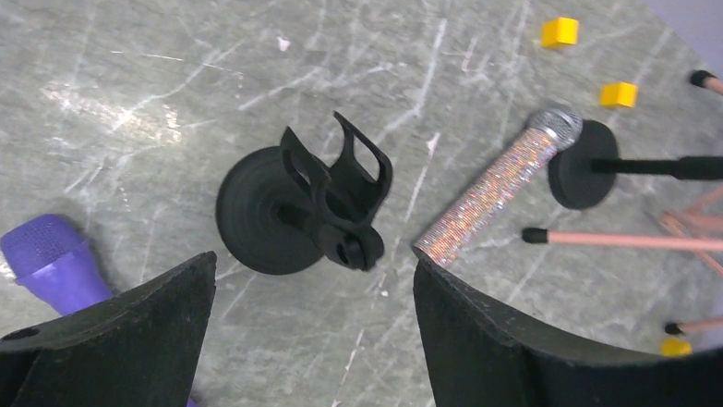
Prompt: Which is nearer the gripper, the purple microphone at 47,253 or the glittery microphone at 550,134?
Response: the purple microphone

